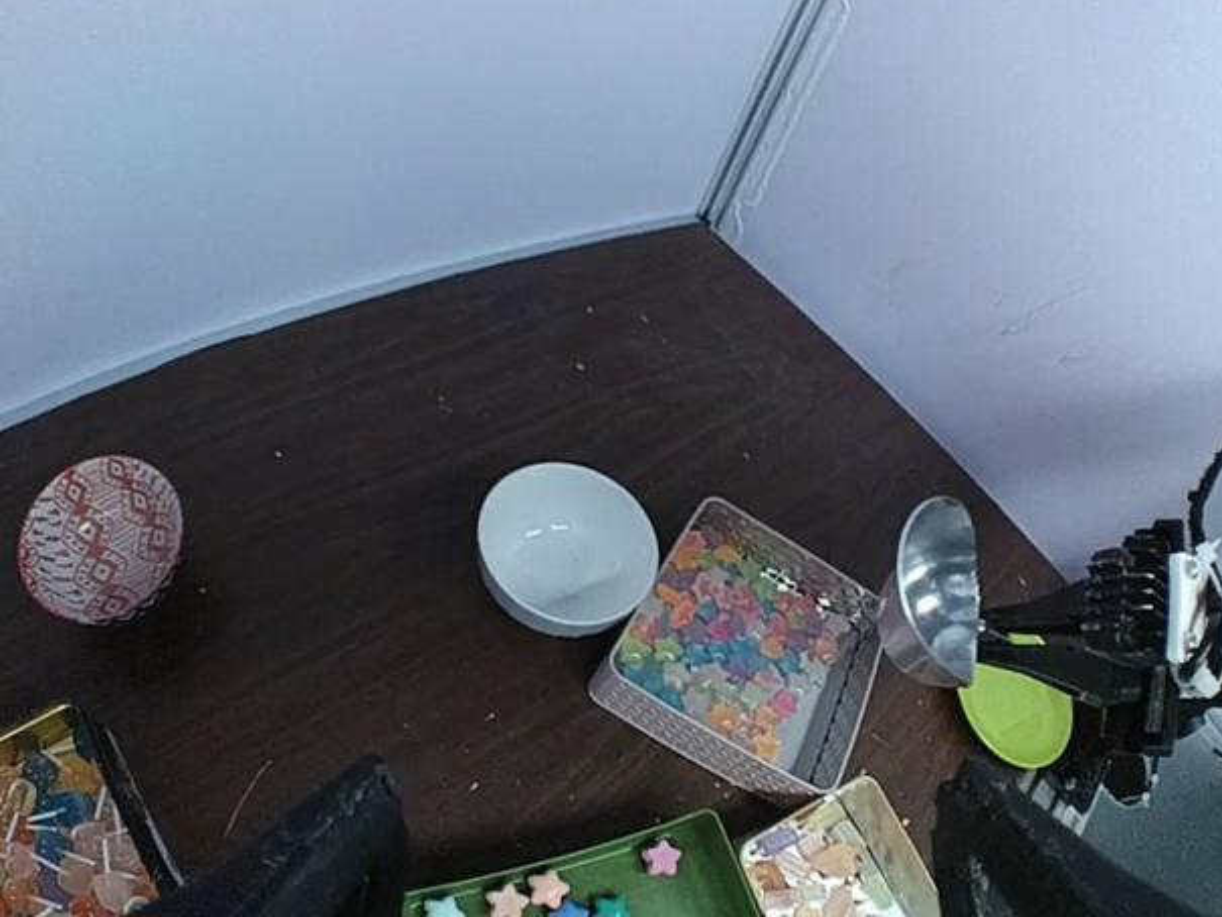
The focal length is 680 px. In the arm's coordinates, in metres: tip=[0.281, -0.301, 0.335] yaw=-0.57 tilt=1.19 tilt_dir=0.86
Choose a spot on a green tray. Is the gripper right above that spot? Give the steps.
Green tray: pixel (711, 887)
Going straight down, the gripper lands at: (481, 906)
Offset right in the image ≈ 0.137 m
Offset up in the image ≈ 0.022 m
Image right, in the arm's axes = (cos(yaw), sin(yaw)) = (cos(-0.57), sin(-0.57)) = (0.842, -0.540)
Image up, in the arm's axes = (-sin(yaw), cos(yaw)) = (0.540, 0.842)
Move = offset right · image right + offset up · image up = 0.137 · (0.842, -0.540) + 0.022 · (0.540, 0.842) = (0.127, -0.055) m
Goal = tip + move = (0.281, -0.301) + (0.127, -0.055) = (0.408, -0.356) m
Distance to move = √(0.127² + (-0.055)²) = 0.138 m
Lined up (within 0.02 m)? 0.138 ≥ 0.02, so no
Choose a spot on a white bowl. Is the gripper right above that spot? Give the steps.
White bowl: pixel (562, 534)
Going straight down, the gripper lands at: (481, 906)
Offset right in the image ≈ 0.021 m
Offset up in the image ≈ 0.252 m
Image right, in the arm's axes = (cos(yaw), sin(yaw)) = (cos(-0.57), sin(-0.57)) = (0.842, -0.540)
Image up, in the arm's axes = (-sin(yaw), cos(yaw)) = (0.540, 0.842)
Move = offset right · image right + offset up · image up = 0.021 · (0.842, -0.540) + 0.252 · (0.540, 0.842) = (0.154, 0.201) m
Goal = tip + move = (0.281, -0.301) + (0.154, 0.201) = (0.435, -0.100) m
Distance to move = √(0.154² + 0.201²) = 0.253 m
Lined up (within 0.02 m)? 0.253 ≥ 0.02, so no
